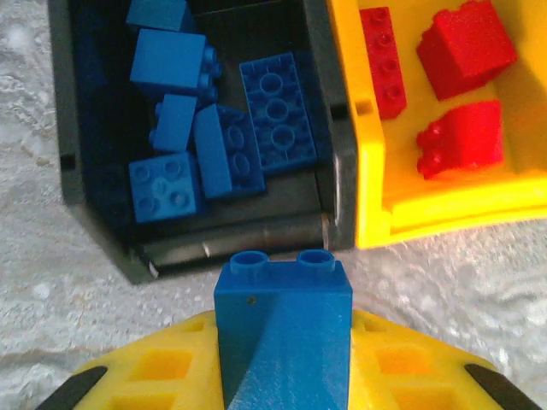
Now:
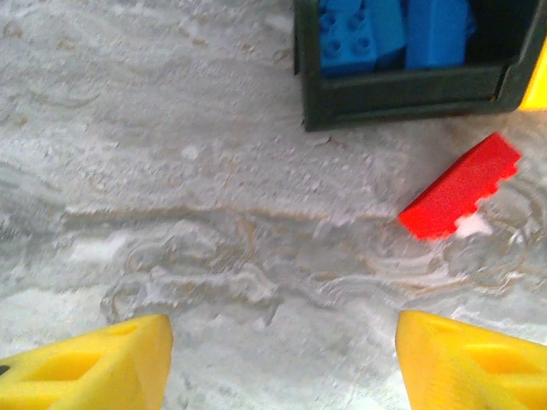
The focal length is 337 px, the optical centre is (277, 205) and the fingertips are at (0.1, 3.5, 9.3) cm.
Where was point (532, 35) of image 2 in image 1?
[340, 192]
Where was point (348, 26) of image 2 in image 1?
[163, 179]
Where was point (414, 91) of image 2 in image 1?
[236, 243]
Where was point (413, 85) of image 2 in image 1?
[232, 239]
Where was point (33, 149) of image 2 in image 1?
out of view
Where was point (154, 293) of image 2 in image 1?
out of view
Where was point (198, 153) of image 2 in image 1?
[49, 291]
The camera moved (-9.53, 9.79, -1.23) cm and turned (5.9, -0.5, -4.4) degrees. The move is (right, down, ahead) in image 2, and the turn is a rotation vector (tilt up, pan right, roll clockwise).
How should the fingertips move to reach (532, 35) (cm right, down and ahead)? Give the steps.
In image 1: (340, 192)
Lens distortion: small
Without the rotation = (340, 192) rotated by (-5.9, 0.5, 4.4) degrees = (343, 232)
Shift in y = 232 - 35 = 197 px
Pixels from centre = 232 - 205 = 27 px
Depth = (focal length × move down - pixels from centre × move ahead) / shift = (337 × 9.79 - 27 × (-1.23)) / 197 = (3299.23 - (-33.21)) / 197 = 3332.44 / 197 = 16.9 cm
Right of the camera ≈ 13.0 cm
Down from the camera ≈ -8.7 cm
From the fingertips = (right, down, depth) - fingertips = (13.0, -8.7, 16.9) - (0.1, 3.5, 9.3) = (12.9, -12.2, 7.6) cm
Between the fingers? no
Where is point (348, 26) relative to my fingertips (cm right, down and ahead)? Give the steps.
In image 1: (163, 179)
Lens distortion: small
Without the rotation = (163, 179) rotated by (-5.9, 0.5, 4.4) degrees = (168, 205)
Shift in x = 168 - 348 = -180 px
Pixels from centre = 168 - 277 = -109 px
Depth = (focal length × move right - pixels from centre × move ahead) / shift = (337 × (-9.53) - (-109) × (-1.23)) / (-180) = (-3211.61 - 134.07) / (-180) = -3345.68 / (-180) = 18.6 cm
Right of the camera = (x - centre x) × depth / focal length = (348 - 277) × 18.6 / 337 = 3.9 cm
Down from the camera = (y - centre y) × depth / focal length = (26 - 205) × 18.6 / 337 = -9.9 cm
From the fingertips = (right, down, depth) - fingertips = (3.9, -9.9, 18.6) - (0.1, 3.5, 9.3) = (3.8, -13.4, 9.3) cm
Between the fingers? no
